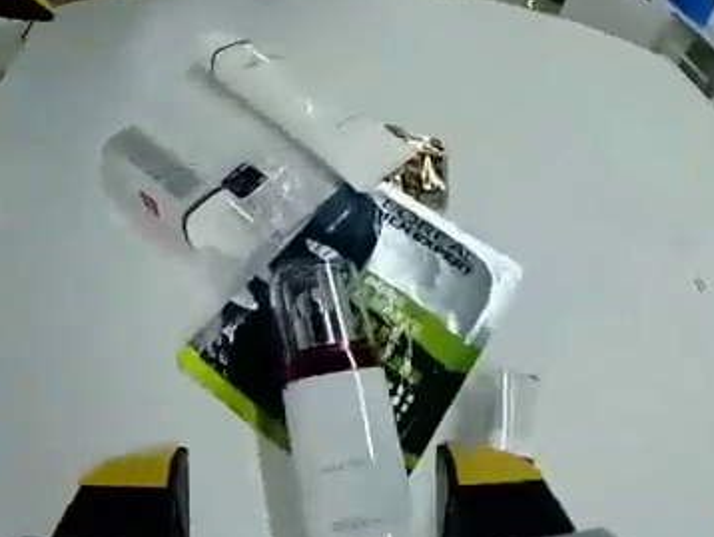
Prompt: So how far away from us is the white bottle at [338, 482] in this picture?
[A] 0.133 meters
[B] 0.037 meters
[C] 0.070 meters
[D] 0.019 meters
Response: A

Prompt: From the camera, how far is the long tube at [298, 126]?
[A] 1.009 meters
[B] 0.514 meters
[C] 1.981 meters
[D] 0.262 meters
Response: D

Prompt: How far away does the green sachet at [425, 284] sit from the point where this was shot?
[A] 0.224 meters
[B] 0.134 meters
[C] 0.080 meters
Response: A

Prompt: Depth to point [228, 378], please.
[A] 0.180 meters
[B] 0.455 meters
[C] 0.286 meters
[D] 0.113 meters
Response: A

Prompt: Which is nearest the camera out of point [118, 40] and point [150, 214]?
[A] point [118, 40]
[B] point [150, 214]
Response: B

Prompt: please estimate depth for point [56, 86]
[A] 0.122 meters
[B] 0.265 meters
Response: B

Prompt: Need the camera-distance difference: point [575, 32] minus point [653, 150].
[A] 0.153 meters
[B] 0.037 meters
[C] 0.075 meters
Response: A

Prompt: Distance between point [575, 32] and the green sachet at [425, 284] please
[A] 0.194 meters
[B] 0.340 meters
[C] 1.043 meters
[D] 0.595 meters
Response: D

